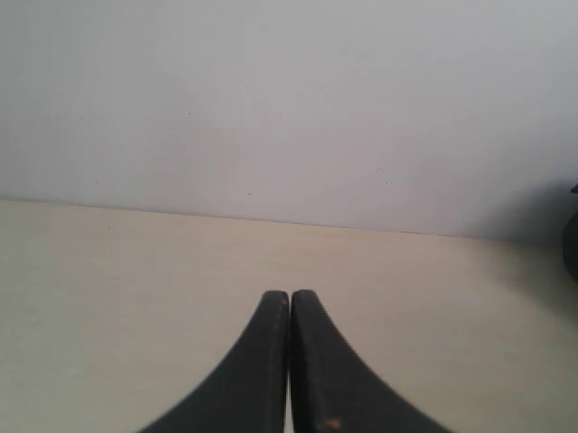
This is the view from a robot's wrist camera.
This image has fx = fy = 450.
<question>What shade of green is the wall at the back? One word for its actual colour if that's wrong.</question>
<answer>White</answer>
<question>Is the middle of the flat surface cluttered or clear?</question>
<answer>It is clear</answer>
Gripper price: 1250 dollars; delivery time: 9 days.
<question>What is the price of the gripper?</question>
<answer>1250 dollars</answer>
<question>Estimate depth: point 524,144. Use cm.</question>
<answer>63.8 cm.</answer>
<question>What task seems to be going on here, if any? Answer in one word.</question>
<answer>None</answer>
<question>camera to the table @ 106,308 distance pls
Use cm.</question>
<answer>50.0 cm.</answer>
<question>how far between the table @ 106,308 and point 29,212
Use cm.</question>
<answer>31.7 cm.</answer>
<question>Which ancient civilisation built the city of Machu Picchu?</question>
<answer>Machu Picchu was built by the Inca.</answer>
